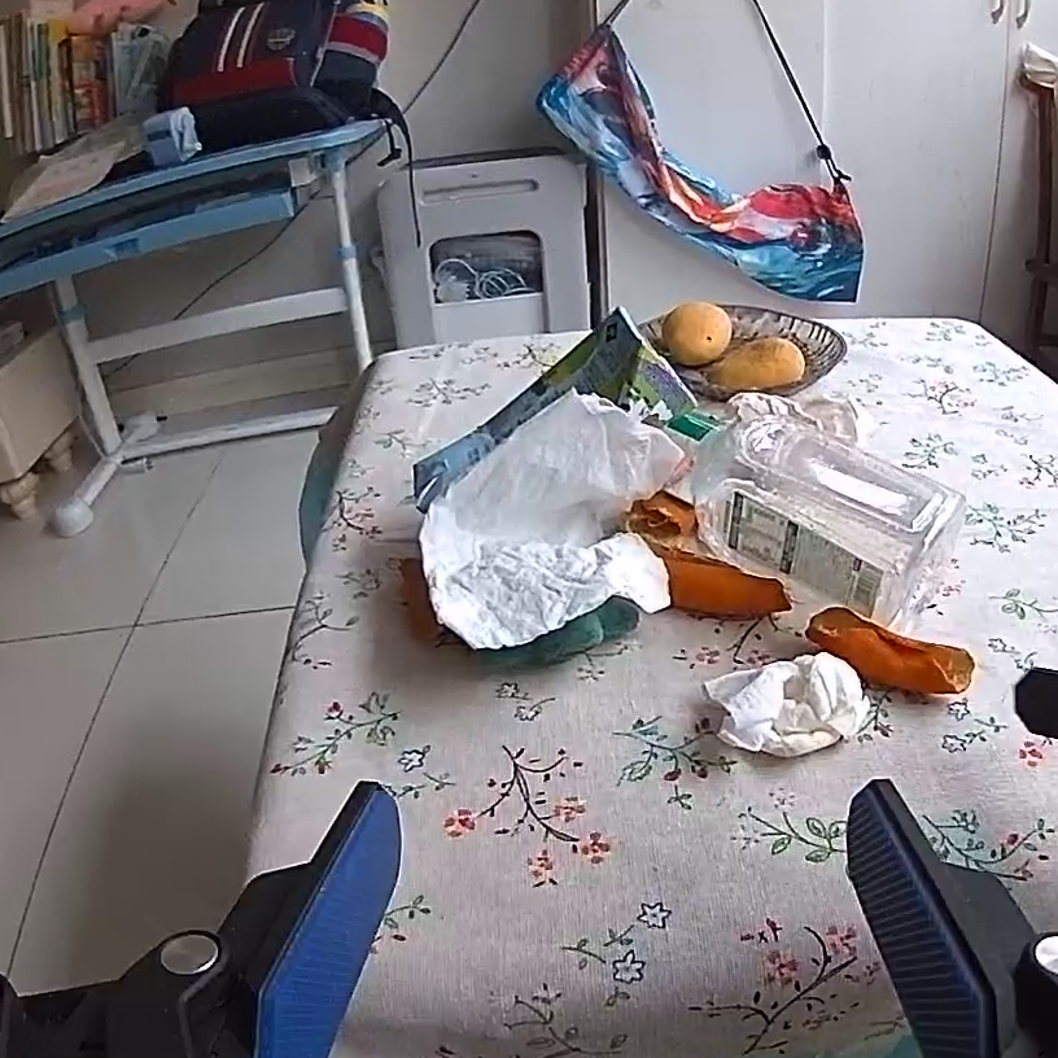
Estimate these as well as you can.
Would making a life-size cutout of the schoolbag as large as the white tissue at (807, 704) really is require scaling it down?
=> Yes
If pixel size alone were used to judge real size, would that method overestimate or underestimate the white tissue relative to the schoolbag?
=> Overestimate
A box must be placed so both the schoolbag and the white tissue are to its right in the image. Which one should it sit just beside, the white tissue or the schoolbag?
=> The schoolbag
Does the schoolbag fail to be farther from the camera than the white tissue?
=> No
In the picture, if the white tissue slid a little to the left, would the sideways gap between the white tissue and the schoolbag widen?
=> No
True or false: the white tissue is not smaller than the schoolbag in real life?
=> False
